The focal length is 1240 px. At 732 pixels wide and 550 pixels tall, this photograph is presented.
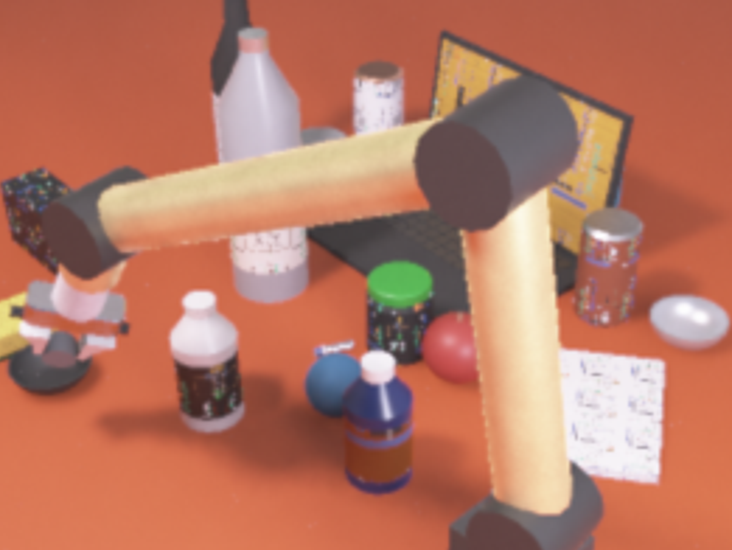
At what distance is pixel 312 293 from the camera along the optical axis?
1.460 metres

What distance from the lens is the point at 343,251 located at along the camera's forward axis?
4.963 feet

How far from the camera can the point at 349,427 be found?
114.6 centimetres

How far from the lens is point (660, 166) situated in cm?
170.1

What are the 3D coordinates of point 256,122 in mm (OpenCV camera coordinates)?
(-115, -161, 1317)

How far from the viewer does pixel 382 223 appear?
5.138ft

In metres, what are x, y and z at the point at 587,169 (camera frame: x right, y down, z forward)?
(0.258, -0.122, 1.442)

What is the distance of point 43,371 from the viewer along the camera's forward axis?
4.383ft

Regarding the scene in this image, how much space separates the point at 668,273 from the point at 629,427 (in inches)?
12.14

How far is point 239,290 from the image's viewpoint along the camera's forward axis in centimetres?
145.7

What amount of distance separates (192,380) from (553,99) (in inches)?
23.68

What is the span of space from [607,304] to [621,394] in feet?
0.423

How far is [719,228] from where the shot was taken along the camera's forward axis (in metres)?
1.565

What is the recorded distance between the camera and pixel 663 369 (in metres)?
1.313

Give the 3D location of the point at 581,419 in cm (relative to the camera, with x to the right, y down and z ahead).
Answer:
(21.9, 14.7, 124.7)
